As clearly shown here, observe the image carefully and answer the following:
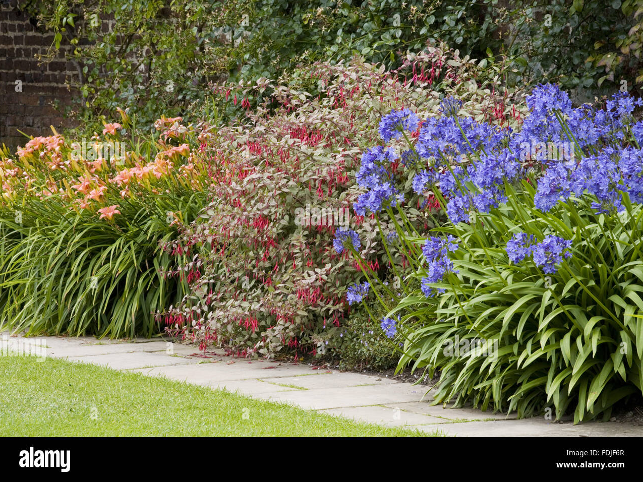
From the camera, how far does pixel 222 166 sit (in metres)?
6.37

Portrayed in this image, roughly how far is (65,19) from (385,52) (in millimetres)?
6257

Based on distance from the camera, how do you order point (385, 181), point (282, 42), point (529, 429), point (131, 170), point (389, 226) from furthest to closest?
point (282, 42), point (131, 170), point (389, 226), point (385, 181), point (529, 429)

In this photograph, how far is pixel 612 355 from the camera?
11.6 feet

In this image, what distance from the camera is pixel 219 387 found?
4.45m

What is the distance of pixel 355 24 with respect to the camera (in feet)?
26.7

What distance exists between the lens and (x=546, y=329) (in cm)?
368

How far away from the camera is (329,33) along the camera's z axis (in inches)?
328

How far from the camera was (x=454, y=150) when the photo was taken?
15.0 ft

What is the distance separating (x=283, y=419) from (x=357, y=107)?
2758mm

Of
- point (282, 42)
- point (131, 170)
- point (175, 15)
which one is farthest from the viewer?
point (175, 15)

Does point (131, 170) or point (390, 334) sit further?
point (131, 170)

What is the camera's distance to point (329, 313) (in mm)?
5395

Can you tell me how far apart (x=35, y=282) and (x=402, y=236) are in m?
3.76

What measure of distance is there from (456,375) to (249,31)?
19.3 ft

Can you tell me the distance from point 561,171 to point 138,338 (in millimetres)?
3937

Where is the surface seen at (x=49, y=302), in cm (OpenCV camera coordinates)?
(-222, 50, 655)

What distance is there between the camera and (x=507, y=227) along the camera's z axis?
4.07 m

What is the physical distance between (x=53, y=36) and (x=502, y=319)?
1314 cm

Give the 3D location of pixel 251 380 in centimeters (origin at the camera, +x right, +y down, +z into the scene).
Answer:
(-41, 83, 476)

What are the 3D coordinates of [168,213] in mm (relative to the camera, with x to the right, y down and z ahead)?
(-1196, -214, 6250)

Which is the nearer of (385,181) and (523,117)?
(385,181)

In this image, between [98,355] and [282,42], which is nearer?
[98,355]
